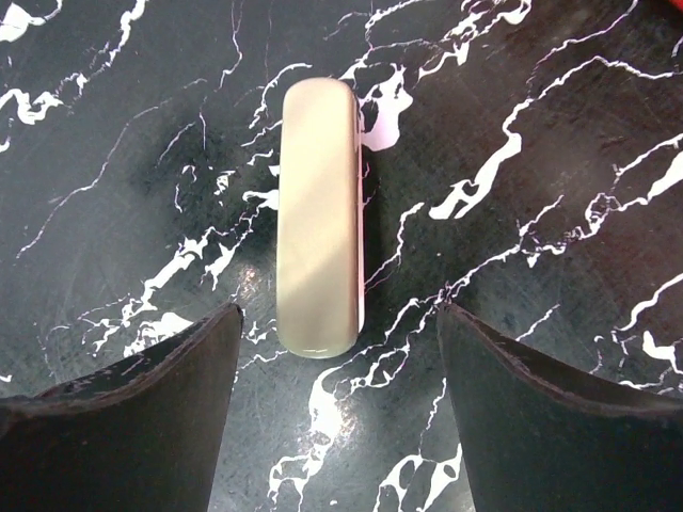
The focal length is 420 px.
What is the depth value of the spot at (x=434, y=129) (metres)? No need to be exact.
About 0.19 m.
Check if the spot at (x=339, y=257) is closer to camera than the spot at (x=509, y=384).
No.
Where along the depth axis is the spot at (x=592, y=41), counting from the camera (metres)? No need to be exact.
About 0.18 m.
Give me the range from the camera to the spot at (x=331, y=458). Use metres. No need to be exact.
About 0.20 m.
